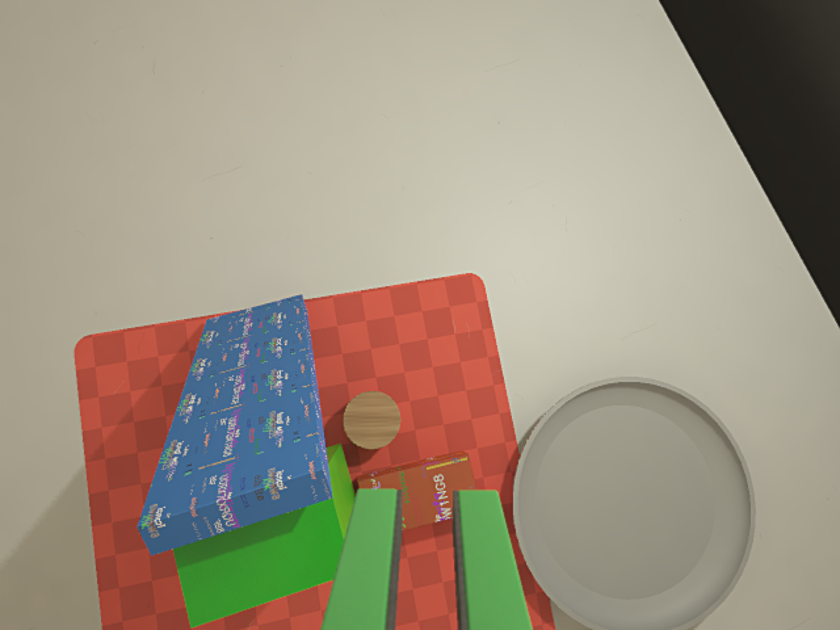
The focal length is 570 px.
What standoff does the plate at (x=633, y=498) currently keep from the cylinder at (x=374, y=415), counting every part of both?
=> About 100 mm.
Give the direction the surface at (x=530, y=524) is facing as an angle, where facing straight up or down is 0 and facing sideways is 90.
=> About 25 deg.
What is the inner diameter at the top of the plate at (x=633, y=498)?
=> About 197 mm.
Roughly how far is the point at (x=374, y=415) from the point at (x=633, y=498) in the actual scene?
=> About 231 mm.
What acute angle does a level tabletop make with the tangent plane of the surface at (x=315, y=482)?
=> About 30 deg.
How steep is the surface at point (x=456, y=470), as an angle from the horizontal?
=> About 0 deg.
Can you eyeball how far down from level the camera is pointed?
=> About 79 deg.
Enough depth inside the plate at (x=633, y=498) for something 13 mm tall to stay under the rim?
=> Yes.
